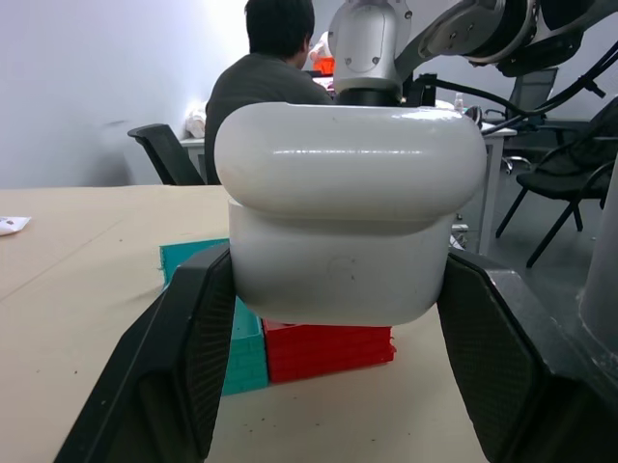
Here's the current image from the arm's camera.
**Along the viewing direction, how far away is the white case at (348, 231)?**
Close to 3.2 in.

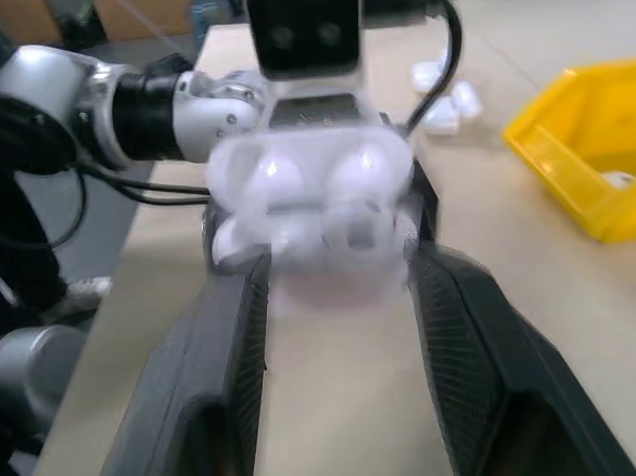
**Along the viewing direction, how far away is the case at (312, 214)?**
Close to 4.3 in.

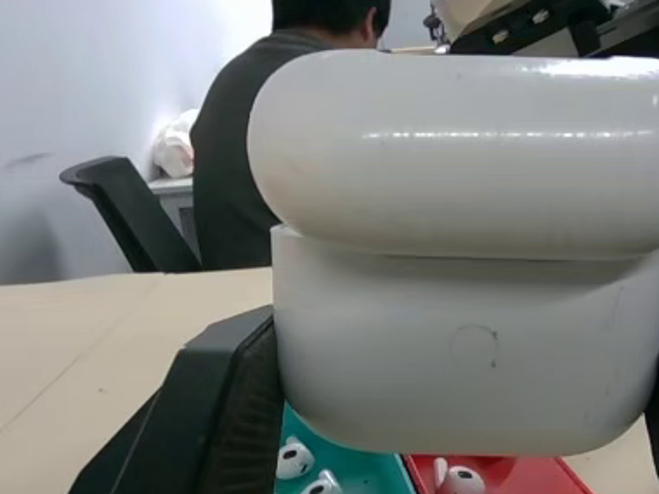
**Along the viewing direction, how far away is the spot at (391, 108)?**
Close to 3.0 in.

